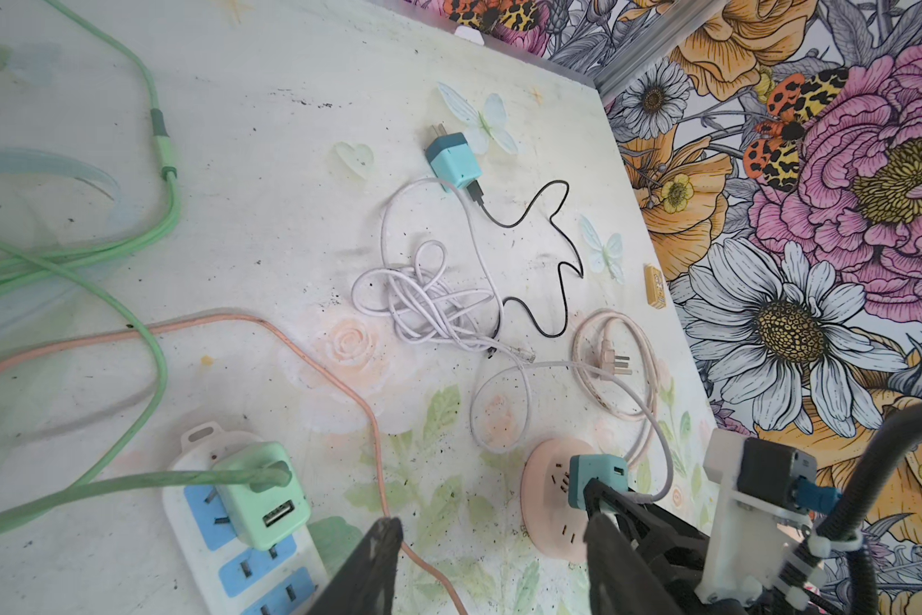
**Question:** Suppose the green adapter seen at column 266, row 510 and the socket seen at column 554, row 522 traded spots. Would the green adapter then be farther from the camera than the socket?
**Answer:** yes

**Question:** Approaching the socket to sweep it over to the white power strip: come at it from the right or left, in camera terms?
**Answer:** right

**Question:** If a robot that mixes up left and right were told to grab the one on the right in this view, which of the socket or the white power strip would it grab?
**Answer:** the white power strip

**Question:** Considering only the socket and the green adapter, is the socket in the background or the foreground?
**Answer:** the background

**Question:** To bring the green adapter to the middle of the view, should the image content be dragged left or right?
**Answer:** right

